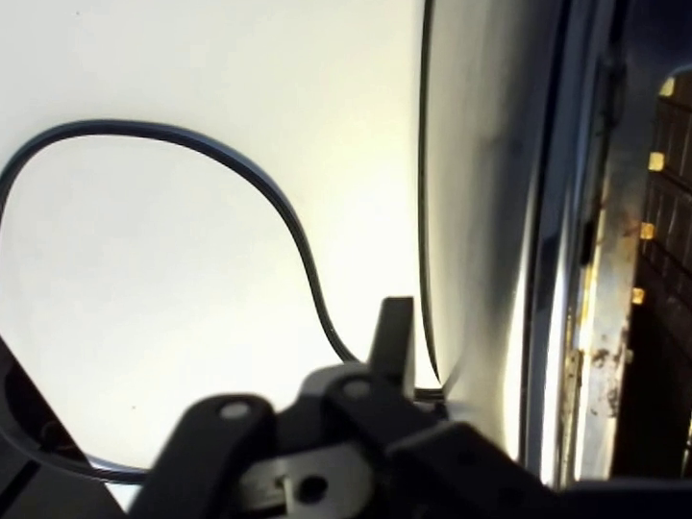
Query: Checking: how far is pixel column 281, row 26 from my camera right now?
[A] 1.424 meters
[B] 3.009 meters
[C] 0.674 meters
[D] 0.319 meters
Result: D
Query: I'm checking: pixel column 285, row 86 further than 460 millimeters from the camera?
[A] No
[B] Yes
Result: A
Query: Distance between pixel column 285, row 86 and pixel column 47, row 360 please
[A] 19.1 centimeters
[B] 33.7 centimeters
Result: A
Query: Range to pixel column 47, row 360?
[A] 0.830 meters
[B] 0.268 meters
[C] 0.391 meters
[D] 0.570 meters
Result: C
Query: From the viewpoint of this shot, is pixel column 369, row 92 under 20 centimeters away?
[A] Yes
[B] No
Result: B
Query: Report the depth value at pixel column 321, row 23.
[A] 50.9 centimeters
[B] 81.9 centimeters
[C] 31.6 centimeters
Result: C
